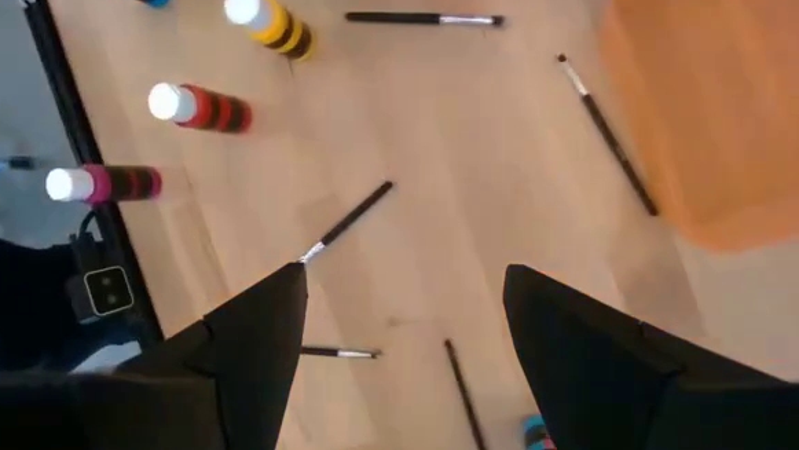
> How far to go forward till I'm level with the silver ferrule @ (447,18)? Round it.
0.29m.
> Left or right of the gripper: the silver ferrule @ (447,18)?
Right.
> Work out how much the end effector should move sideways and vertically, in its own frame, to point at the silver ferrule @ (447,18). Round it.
Right 0.05m, up 0.07m.
